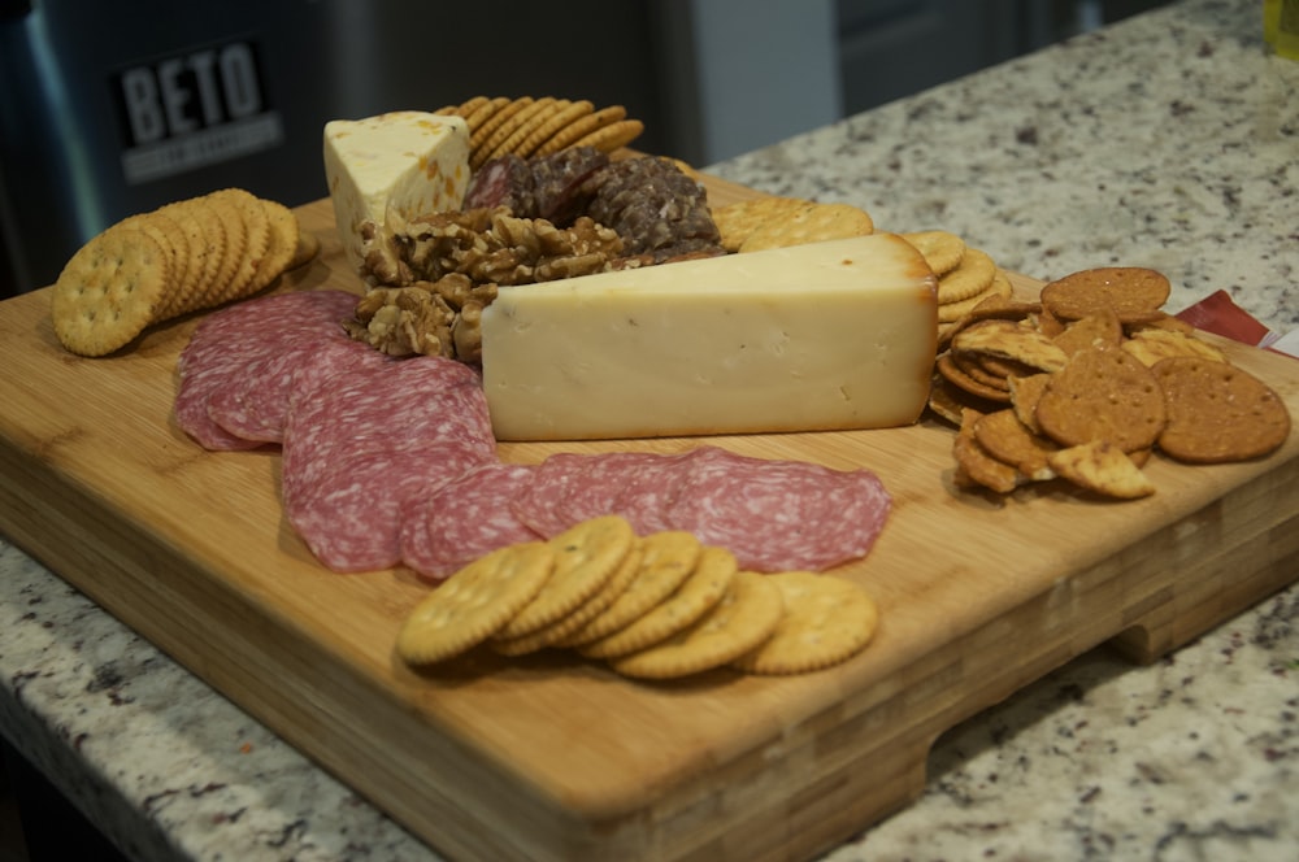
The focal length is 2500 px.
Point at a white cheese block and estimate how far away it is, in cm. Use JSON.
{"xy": [716, 347], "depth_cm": 77.6}
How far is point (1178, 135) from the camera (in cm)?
104.9
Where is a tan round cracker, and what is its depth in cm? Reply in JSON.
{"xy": [712, 632], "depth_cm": 64.9}
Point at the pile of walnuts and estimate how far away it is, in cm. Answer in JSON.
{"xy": [461, 273], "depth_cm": 84.3}
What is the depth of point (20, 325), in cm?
89.9
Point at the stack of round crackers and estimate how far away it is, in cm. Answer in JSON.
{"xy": [638, 605], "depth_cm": 64.3}
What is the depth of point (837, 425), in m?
0.78
